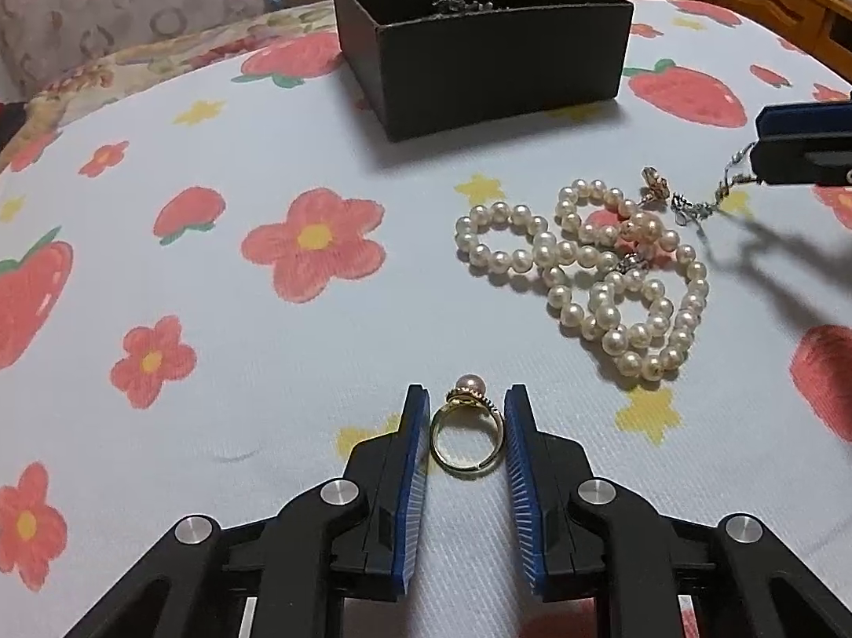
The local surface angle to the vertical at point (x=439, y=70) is 1°.
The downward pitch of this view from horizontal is 55°.
